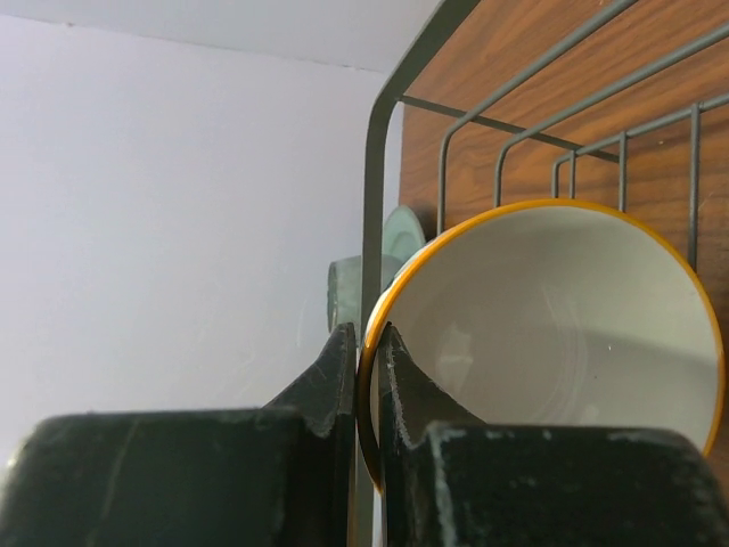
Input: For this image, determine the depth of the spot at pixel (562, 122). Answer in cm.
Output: 25.4 cm
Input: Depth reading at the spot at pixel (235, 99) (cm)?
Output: 54.6 cm
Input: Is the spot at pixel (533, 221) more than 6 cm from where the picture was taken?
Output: Yep
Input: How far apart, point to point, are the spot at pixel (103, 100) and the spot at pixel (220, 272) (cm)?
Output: 23.8 cm
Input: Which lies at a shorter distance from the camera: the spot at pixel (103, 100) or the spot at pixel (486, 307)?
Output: The spot at pixel (486, 307)
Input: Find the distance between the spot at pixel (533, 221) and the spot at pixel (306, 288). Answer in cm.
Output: 47.2 cm
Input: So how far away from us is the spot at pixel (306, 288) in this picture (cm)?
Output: 58.9 cm
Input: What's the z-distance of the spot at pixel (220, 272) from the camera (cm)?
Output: 56.3 cm
